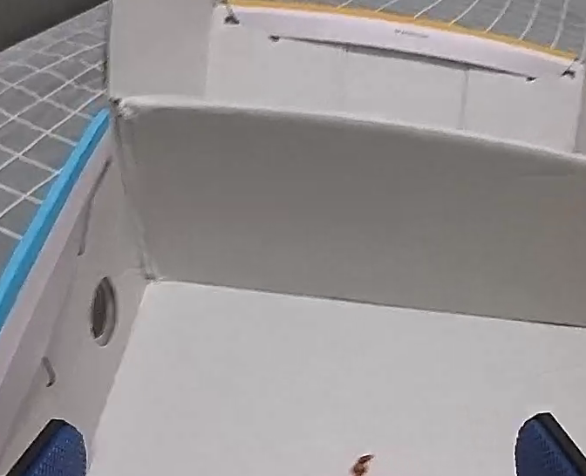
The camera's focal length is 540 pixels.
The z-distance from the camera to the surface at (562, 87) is 43.5 cm.
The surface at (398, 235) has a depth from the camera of 27.1 cm.
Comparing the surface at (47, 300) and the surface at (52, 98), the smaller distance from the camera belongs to the surface at (47, 300).
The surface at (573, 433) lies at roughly 24.9 cm from the camera.
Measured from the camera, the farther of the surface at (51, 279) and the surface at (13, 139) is the surface at (13, 139).
